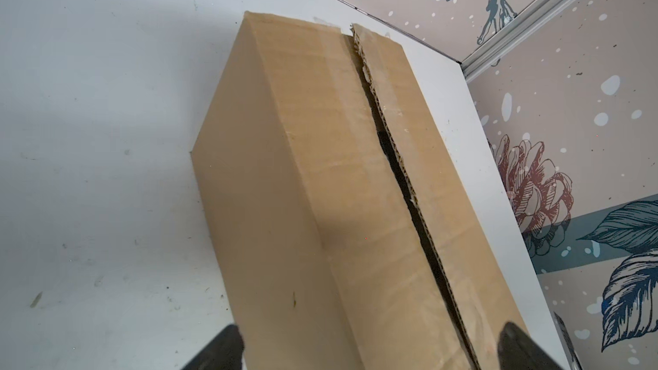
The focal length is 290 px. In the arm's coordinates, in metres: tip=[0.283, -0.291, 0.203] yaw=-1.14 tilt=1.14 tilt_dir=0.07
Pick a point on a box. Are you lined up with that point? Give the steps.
Box: pixel (372, 302)
Spot straight below the gripper: (215, 352)
Offset right in the image: about 0.025 m
Offset up in the image: about 0.015 m
Image right, in the arm's axes = (cos(yaw), sin(yaw)) = (cos(-1.14), sin(-1.14)) = (0.418, -0.909)
Image up, in the arm's axes = (-sin(yaw), cos(yaw)) = (0.909, 0.418)
Move = offset right * image right + offset up * image up = 0.025 * (0.418, -0.909) + 0.015 * (0.909, 0.418) = (0.024, -0.016) m
New position = tip + move = (0.283, -0.291) + (0.024, -0.016) = (0.307, -0.307) m
Distance to move = sqrt(0.024^2 + (-0.016)^2) = 0.029 m
Lined up (within 0.02 m)? 0.029 >= 0.02, so no
